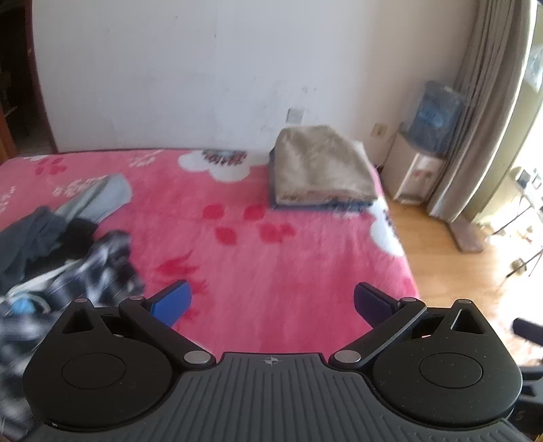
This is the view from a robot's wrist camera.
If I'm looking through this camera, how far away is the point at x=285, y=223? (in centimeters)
48.8

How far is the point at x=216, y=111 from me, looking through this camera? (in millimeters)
1225

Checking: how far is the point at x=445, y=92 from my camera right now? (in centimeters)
89.9

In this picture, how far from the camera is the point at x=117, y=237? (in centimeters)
38.8

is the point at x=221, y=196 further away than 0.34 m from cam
Yes

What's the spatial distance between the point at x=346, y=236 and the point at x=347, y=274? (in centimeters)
8.7

